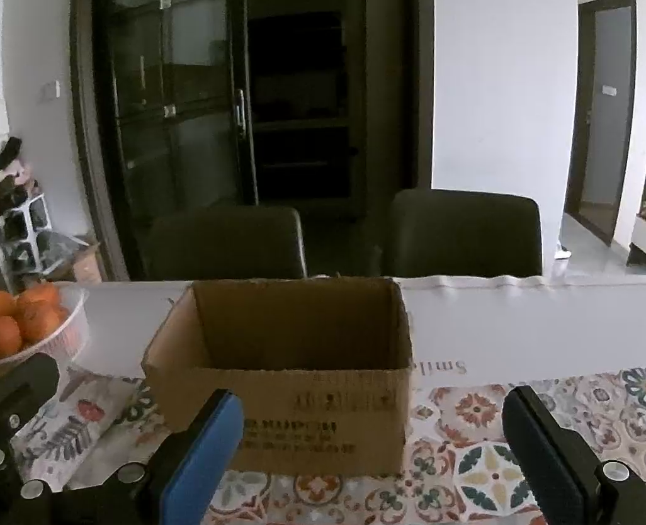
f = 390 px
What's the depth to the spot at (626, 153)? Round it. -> about 216 centimeters
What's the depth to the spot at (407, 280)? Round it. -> about 70 centimeters
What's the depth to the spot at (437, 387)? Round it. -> about 45 centimeters
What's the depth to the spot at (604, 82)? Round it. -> about 261 centimeters
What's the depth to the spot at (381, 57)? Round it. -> about 145 centimeters
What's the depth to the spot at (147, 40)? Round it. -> about 139 centimeters
